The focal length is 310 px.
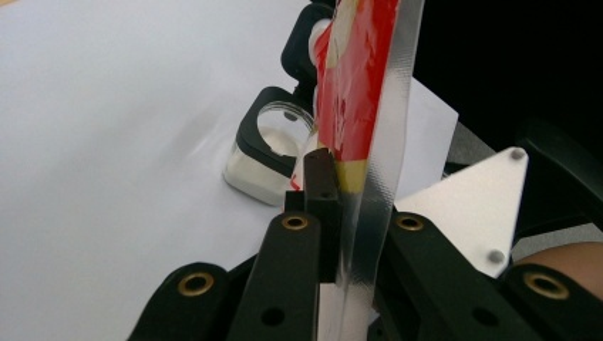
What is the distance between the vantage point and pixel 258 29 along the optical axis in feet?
1.395

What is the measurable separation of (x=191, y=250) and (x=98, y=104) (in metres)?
0.167

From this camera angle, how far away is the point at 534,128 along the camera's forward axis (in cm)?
43.4

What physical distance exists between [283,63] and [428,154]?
0.912ft

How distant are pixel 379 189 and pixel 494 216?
10.3cm

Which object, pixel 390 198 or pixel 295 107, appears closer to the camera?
pixel 390 198

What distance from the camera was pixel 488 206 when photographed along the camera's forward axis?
0.144 metres

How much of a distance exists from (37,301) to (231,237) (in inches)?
5.58

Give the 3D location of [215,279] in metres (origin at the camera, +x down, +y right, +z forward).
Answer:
(0.021, -0.017, 0.060)

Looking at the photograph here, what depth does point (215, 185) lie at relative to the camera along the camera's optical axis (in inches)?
11.91

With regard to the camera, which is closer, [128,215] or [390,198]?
[390,198]

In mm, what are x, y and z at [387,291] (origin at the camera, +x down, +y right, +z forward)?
(29, 21, 74)

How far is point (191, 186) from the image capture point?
0.960 ft

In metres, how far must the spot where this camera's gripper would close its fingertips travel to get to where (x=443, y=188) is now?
0.069

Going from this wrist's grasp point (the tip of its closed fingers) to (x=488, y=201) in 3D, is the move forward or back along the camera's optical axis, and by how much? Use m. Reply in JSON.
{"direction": "forward", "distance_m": 0.034}

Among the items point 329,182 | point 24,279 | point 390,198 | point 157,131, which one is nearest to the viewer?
point 390,198

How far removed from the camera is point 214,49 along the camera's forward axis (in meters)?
0.379

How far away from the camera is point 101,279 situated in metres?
0.233

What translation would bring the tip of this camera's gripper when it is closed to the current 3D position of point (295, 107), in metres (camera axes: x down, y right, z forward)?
(-0.060, -0.016, 0.169)

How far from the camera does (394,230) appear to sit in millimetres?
73

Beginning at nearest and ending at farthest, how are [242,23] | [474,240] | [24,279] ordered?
[474,240] → [24,279] → [242,23]

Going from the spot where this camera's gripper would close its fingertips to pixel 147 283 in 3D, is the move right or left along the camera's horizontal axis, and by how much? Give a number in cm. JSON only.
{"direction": "left", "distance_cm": 13.3}

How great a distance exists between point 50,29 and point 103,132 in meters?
0.129

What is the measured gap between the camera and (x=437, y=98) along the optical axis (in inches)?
20.37

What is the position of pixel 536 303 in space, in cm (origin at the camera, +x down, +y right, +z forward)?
(2.3, 4.2, 5.4)

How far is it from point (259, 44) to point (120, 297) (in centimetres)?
33.1

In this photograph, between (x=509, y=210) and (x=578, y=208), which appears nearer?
(x=509, y=210)
